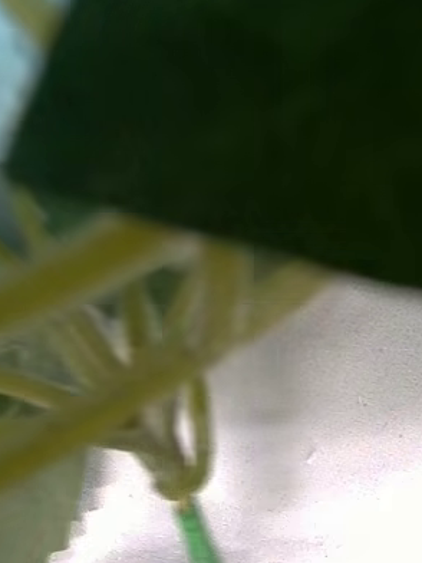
**Question:** The surface at [300, 506] closer than 20 cm to the lens?
1. Yes
2. No
**Answer:** 1

**Question:** Estimate depth: the surface at [385, 534].
1. 6.2 cm
2. 10.7 cm
**Answer:** 2

**Question:** Can you measure the surface at [320, 537] to the surface at [266, 516]?
**Answer:** 1.3 cm

**Question:** what depth is the surface at [320, 537] at
1. 6.8 cm
2. 10.7 cm
**Answer:** 2

**Question:** Along the viewing direction, how far away is the surface at [365, 444]?
1. 24.6 cm
2. 6.3 cm
3. 15.6 cm
4. 9.9 cm
**Answer:** 4

**Question:** What is the direct line distance between the surface at [240, 434] and the surface at [300, 506]?
1. 3.1 cm
2. 2.1 cm
**Answer:** 2

**Question:** If I'm looking through this camera, how far away is the surface at [152, 519]?
1. 105.1 cm
2. 10.2 cm
3. 48.4 cm
4. 22.3 cm
**Answer:** 2

